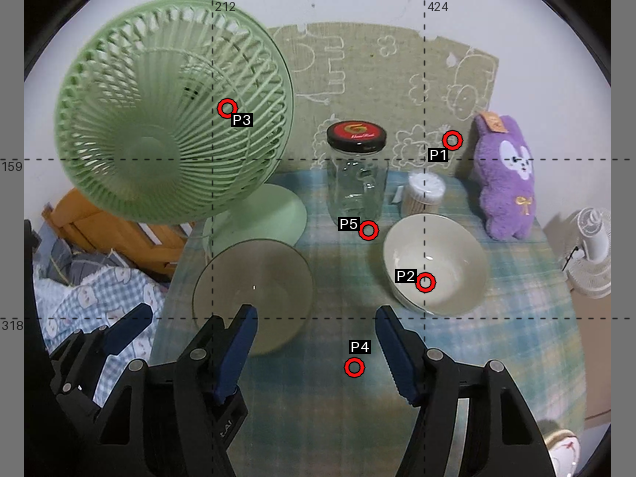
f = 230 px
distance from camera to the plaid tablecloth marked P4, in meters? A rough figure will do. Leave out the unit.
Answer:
0.22
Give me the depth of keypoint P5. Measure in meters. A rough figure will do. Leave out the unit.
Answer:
0.33
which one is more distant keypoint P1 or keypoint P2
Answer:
keypoint P1
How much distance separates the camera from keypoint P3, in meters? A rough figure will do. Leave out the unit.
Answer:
0.11
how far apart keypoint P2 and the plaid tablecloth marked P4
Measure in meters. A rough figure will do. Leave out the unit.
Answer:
0.13
